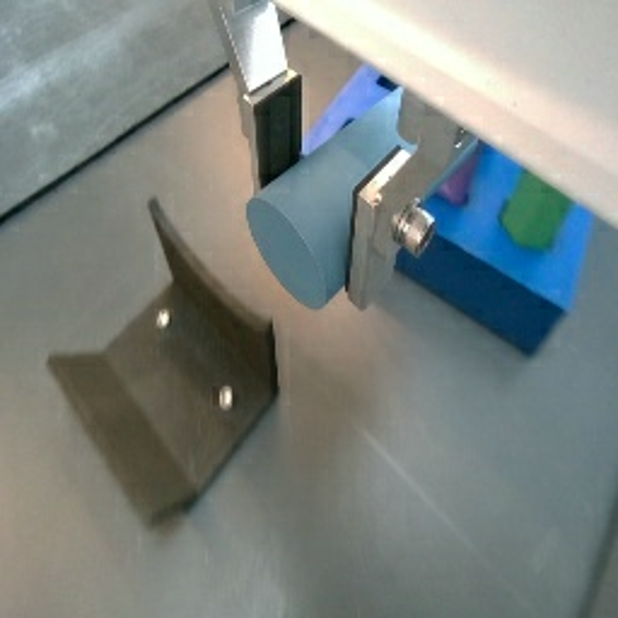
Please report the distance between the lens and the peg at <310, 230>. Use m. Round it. 0.12 m
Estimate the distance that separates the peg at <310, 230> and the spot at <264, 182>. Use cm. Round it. 3 cm
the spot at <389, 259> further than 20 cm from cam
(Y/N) N
